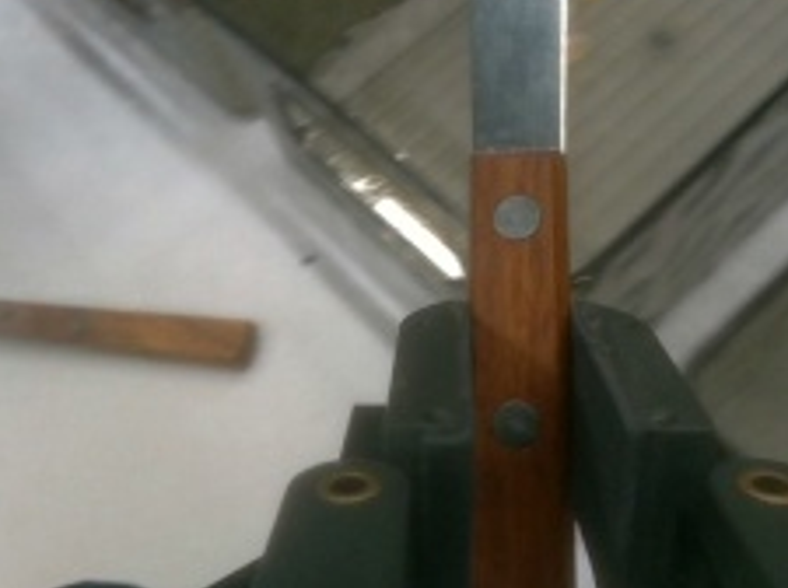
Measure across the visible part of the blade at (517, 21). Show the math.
Actual span ≈ 1.1 cm
Opposite edges: (474, 21), (565, 21)
Span in the image = 565 - 474 = 91 px
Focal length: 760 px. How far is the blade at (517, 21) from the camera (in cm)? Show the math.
Depth = focal length · actual span / span in the image = 760 · 1.1 / 91 = 9.2 cm
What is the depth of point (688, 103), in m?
0.27
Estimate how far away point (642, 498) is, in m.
0.07
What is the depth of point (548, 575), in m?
0.08
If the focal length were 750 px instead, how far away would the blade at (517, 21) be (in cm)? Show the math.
Depth = focal length · actual span / span in the image = 750 · 1.1 / 91 = 9.1 cm
